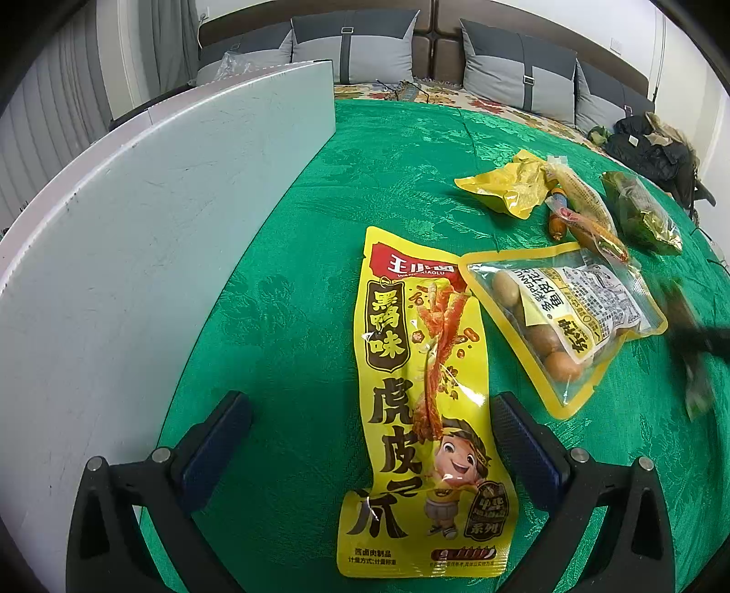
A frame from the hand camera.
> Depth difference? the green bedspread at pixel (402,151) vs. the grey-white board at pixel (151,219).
0.174 meters
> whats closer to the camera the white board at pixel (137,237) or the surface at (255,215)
The white board at pixel (137,237)
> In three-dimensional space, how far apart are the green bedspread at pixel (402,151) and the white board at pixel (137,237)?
0.260 meters
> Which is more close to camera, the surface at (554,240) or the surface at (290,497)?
The surface at (290,497)
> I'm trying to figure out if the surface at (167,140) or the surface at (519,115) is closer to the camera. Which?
The surface at (167,140)
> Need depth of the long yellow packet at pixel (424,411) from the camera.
0.094 meters
